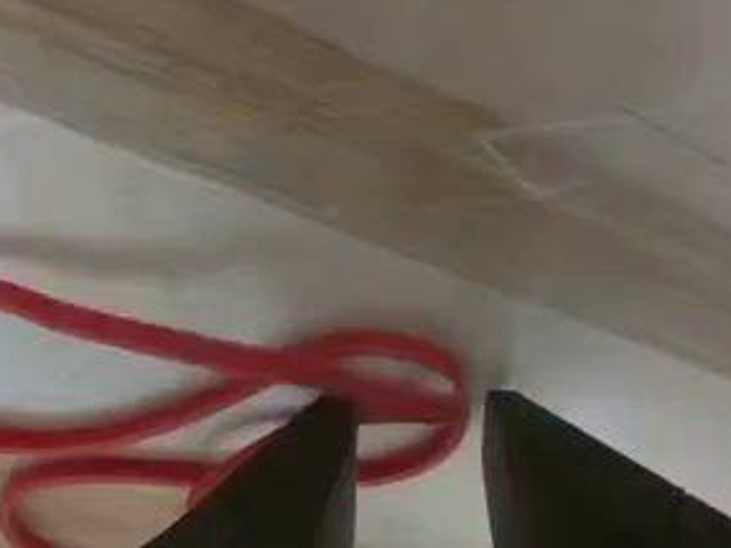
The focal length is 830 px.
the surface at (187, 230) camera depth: 9 cm
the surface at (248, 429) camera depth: 11 cm
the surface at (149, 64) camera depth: 8 cm
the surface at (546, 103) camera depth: 8 cm
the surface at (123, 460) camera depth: 11 cm
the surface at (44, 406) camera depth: 11 cm
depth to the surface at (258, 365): 10 cm
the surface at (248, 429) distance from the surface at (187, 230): 3 cm
